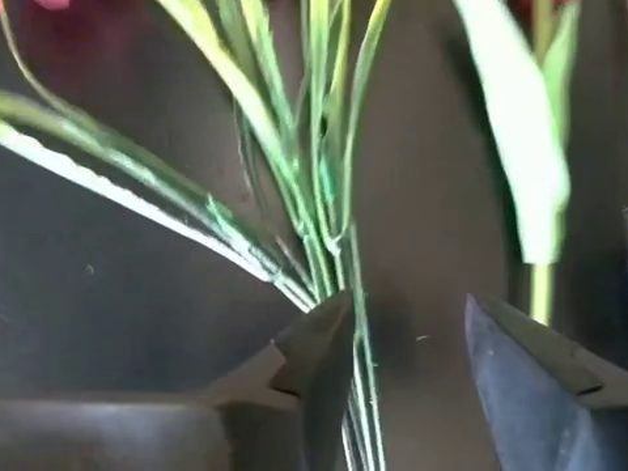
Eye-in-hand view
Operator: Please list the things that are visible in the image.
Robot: Green stems, leaves, parts of red blooms, gripper jaws, dark surface
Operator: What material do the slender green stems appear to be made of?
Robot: Plastic, seemingly artificial
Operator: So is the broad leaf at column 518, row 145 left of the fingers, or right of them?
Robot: right
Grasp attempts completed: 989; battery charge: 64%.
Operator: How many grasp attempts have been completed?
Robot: A total of 989 grasp attempts have been completed.
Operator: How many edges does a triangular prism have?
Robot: A triangular prism has nine edges.
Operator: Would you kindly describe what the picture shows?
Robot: The picture shows a gripper's two dark jaws above a dark surface on which a bunch of green stems and a separate stem with a broad leaf are lying.
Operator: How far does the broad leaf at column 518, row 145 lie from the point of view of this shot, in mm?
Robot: 148 mm
